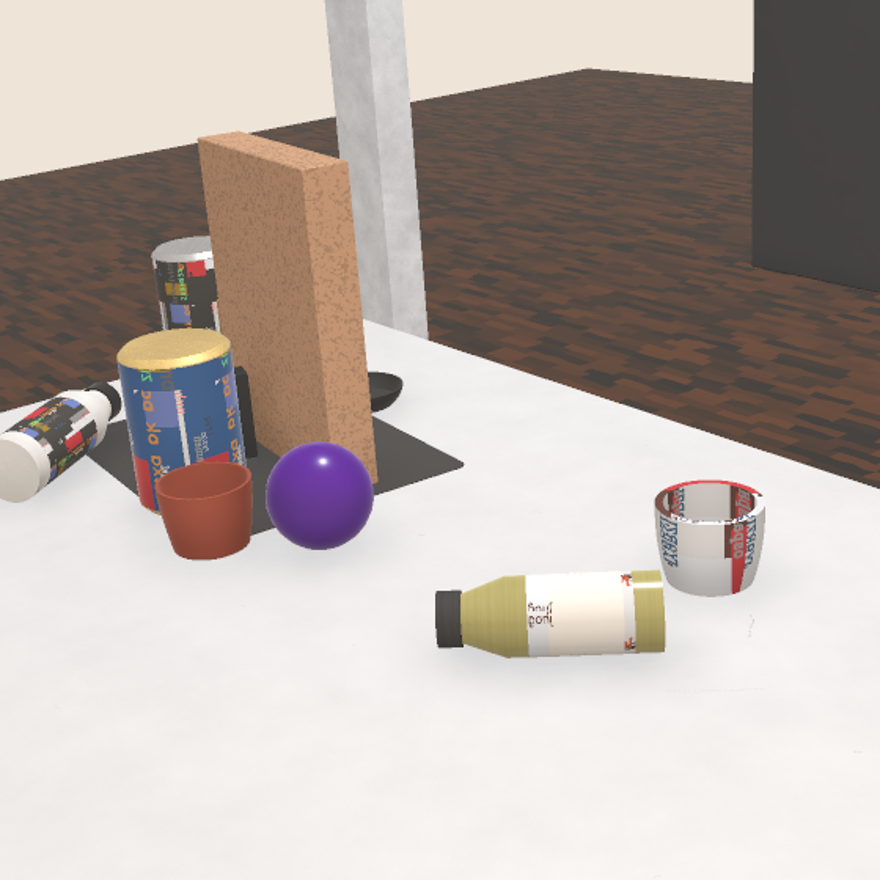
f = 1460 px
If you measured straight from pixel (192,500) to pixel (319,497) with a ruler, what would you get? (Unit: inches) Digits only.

3.1

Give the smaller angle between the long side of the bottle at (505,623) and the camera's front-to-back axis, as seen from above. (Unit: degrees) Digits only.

86

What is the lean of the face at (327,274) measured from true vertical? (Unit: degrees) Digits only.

0

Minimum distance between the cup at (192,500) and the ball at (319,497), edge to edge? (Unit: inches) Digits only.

0.4

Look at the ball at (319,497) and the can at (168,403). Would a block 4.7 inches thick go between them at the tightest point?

no

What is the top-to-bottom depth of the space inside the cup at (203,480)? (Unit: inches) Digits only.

1.4

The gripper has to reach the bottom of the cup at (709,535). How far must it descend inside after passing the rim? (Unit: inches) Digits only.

1.7

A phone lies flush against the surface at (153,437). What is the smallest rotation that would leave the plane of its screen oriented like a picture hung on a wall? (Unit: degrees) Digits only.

0

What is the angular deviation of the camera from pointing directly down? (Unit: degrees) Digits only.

68

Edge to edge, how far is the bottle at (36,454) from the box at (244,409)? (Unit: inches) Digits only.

4.0

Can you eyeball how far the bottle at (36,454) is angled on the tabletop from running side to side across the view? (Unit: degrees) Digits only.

74

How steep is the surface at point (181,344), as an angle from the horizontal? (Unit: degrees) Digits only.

0

